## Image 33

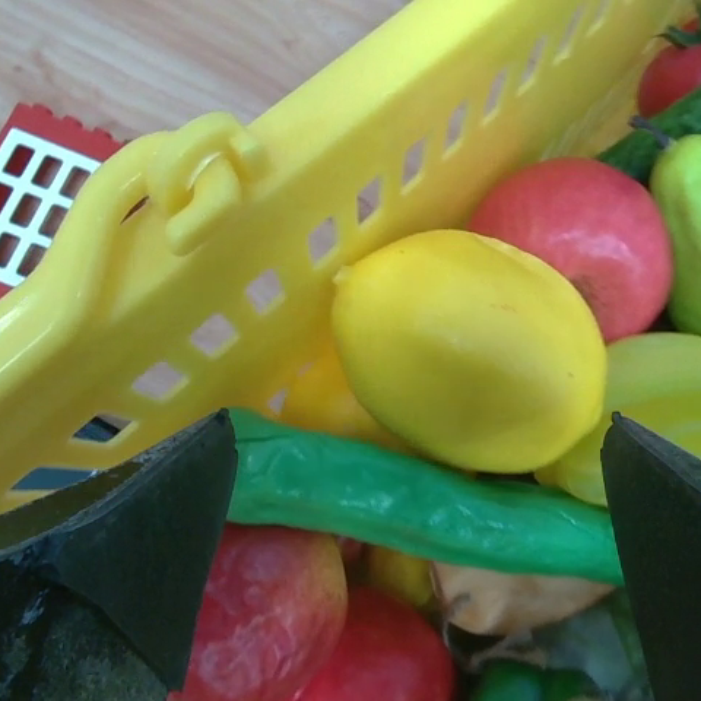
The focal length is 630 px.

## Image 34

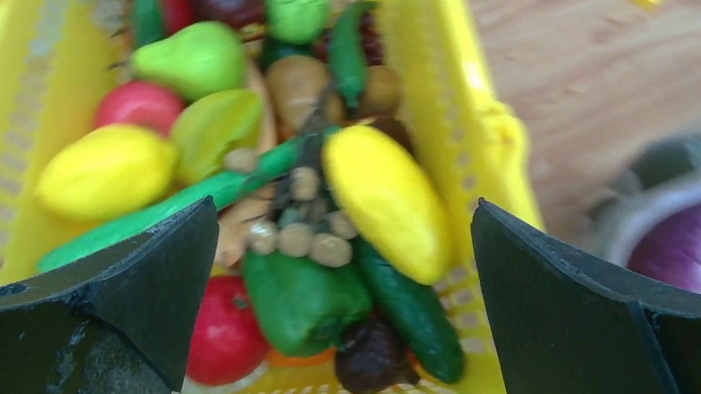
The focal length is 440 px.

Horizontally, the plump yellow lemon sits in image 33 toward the right.
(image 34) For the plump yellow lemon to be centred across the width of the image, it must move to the right.
